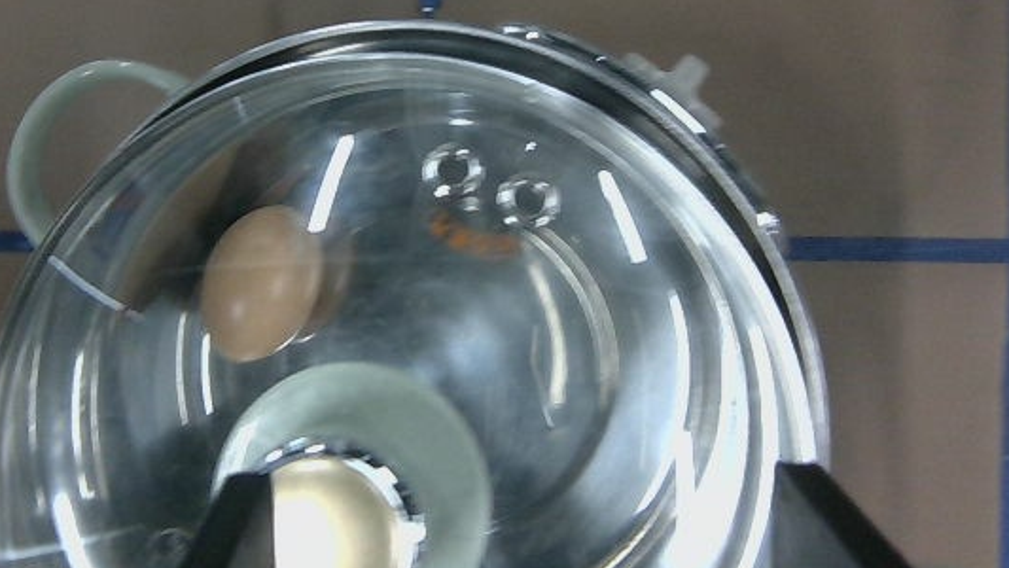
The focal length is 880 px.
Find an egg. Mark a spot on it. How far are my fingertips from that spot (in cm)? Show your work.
Where the fingertips would meet: at (519, 497), depth ≈ 16.0 cm
Egg: at (262, 283), depth ≈ 31.7 cm
Forward = object depth - fingertip depth = 31.7 - 16.0 = 15.7 cm
Right of the fingertips ≈ -8.2 cm
Down from the fingertips ≈ -1.9 cm
Total distance = √(forward² + right² + down²) = √(15.7² + (-8.2)² + (-1.9)²) = 17.8 cm
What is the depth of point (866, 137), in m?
0.358
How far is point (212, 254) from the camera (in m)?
0.312
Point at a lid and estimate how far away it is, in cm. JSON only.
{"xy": [434, 273], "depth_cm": 33.8}
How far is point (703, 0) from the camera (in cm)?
36.7
